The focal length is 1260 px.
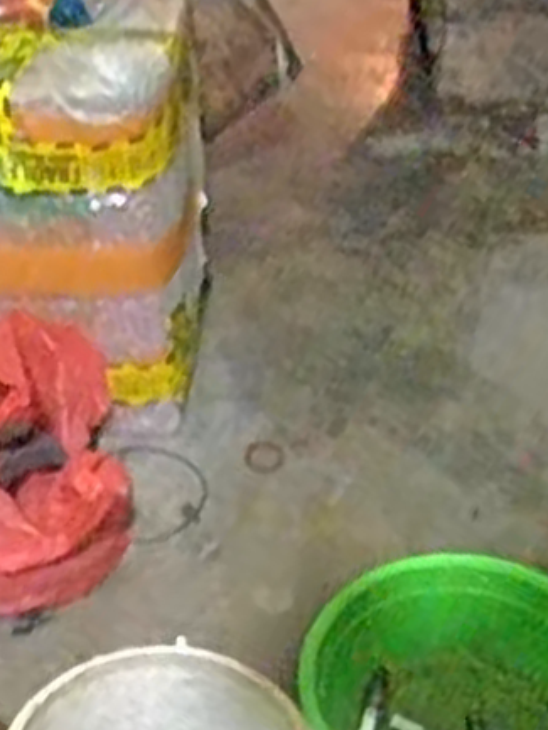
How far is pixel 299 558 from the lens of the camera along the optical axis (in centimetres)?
106.4

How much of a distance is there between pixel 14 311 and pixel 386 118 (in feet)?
2.201

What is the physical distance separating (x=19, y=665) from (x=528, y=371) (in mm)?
561

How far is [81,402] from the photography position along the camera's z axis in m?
1.078

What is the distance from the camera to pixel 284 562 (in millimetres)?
1059

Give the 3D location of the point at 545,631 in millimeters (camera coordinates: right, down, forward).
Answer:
(199, 195, 912)

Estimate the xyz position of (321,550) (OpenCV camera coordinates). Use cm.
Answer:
(4.1, 16.0, 107.3)

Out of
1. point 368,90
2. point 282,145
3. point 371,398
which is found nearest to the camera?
point 371,398

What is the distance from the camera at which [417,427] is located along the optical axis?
1.147 m

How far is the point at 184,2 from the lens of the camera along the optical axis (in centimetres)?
106.3

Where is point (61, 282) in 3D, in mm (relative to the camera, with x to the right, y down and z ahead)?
(-171, -66, 1021)

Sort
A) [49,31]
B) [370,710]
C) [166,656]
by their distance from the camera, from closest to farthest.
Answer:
[166,656]
[370,710]
[49,31]

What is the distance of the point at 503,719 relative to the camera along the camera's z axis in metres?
0.928

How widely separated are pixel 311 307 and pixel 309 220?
11.9cm

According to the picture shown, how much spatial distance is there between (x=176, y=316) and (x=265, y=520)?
7.58 inches

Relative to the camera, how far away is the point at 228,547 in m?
1.058

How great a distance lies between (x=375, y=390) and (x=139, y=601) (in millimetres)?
309

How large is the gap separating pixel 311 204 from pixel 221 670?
2.473ft

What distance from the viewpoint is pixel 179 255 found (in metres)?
1.048

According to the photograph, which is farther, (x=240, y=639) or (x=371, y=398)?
(x=371, y=398)

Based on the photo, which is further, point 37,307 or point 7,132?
point 37,307

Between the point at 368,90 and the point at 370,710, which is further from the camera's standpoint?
the point at 368,90

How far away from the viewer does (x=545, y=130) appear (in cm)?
148.6
